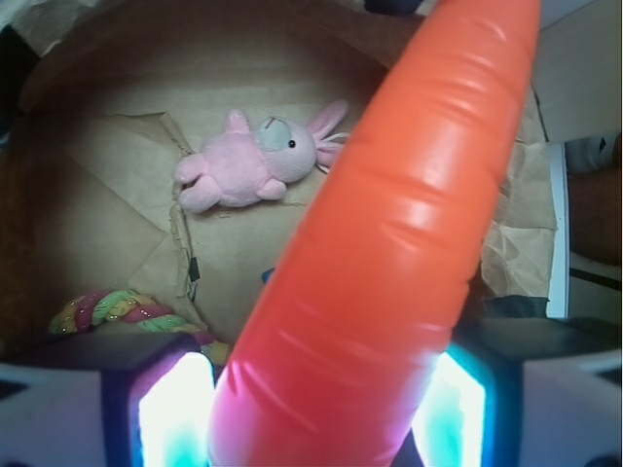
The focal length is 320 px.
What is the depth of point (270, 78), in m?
0.192
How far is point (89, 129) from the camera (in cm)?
17.9
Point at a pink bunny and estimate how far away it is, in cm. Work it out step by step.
Position in the image: (243, 167)
Endpoints: (177, 166), (339, 143)
Size in pixels = √((339 - 177)² + (166 - 143)²) = 164 px
Physical size ≈ 9.7 cm
Distance from the camera = focal length × physical size / size in pixels = 320 × 9.7 / 164 = 18.9 cm
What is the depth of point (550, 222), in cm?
11.6
